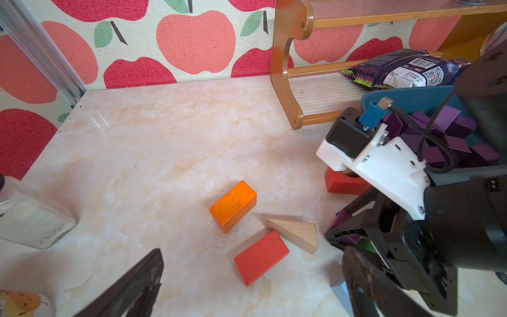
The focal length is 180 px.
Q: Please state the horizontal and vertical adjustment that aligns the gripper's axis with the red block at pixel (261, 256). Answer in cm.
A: right by 1.2 centimetres, down by 10.3 centimetres
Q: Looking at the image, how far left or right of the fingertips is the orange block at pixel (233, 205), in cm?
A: left by 2.2 centimetres
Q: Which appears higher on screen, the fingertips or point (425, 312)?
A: the fingertips
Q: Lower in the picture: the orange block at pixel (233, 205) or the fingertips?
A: the fingertips
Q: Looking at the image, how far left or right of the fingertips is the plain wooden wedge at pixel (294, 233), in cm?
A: right by 5.2 centimetres
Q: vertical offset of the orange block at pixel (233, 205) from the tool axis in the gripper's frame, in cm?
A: down by 6.9 centimetres
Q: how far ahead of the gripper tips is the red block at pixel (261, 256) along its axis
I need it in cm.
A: around 7.1 centimetres
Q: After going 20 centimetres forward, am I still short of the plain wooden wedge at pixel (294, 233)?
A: no
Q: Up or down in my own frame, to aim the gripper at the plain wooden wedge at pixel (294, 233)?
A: down
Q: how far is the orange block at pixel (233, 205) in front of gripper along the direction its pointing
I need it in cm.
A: around 11.3 centimetres
